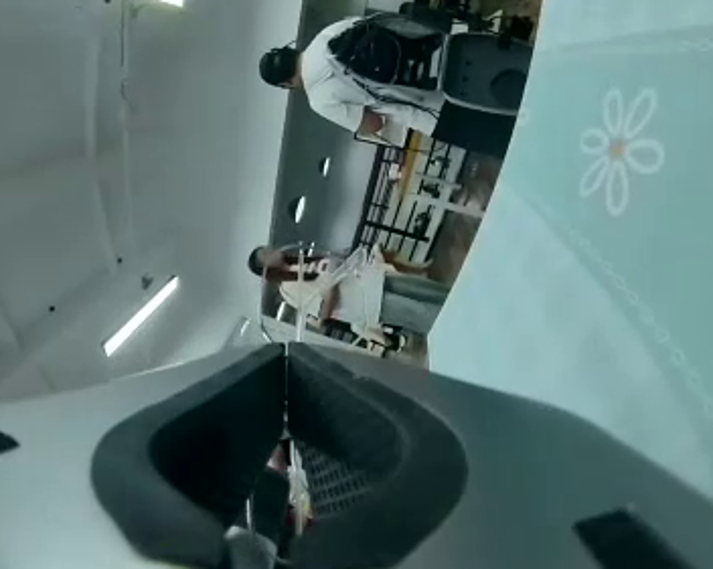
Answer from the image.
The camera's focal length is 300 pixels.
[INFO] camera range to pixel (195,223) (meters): 3.83
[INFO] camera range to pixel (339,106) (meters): 1.08
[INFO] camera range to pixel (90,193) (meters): 2.21
